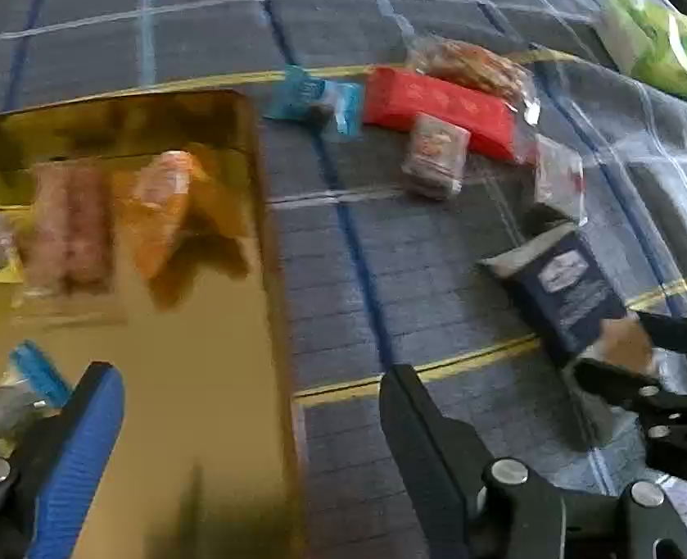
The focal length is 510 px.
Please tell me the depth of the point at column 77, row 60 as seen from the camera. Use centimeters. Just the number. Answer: 31.0
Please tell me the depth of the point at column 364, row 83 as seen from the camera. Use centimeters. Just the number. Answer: 33.5
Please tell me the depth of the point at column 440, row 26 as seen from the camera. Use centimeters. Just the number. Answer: 38.0
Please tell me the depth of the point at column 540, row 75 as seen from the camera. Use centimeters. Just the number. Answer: 37.1
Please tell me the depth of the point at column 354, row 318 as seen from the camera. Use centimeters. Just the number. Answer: 25.0
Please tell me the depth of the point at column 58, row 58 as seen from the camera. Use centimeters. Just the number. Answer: 30.9
